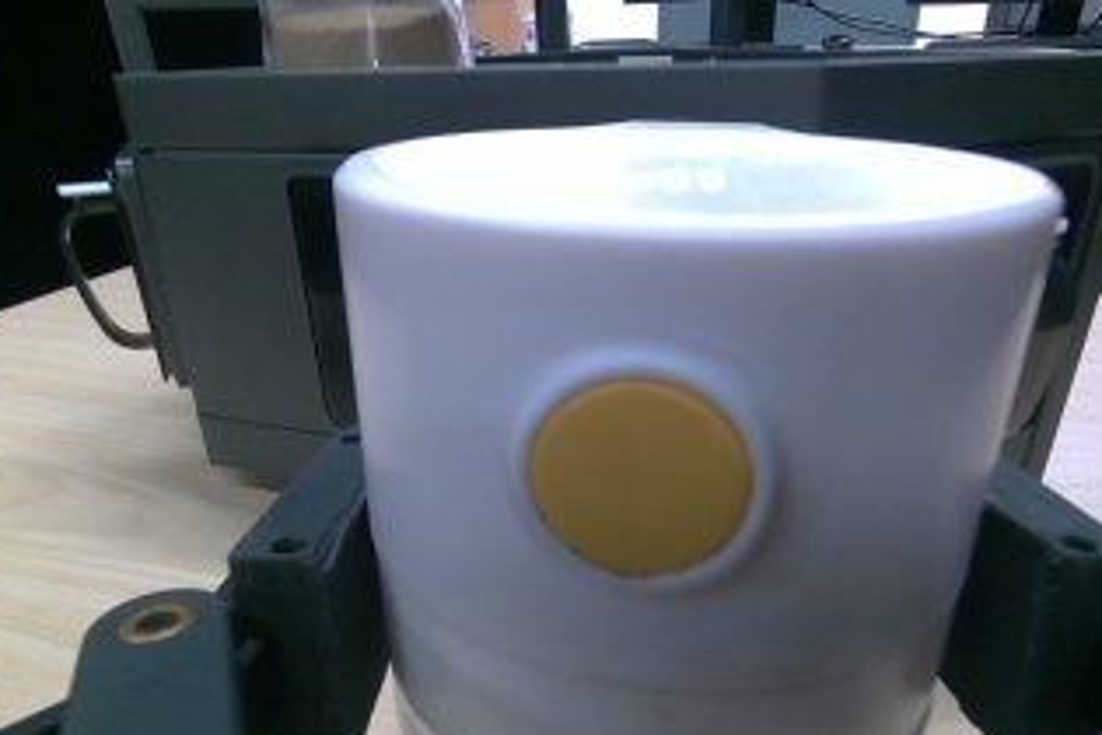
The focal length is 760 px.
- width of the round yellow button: 0.6 inches
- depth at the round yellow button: 2.2 inches
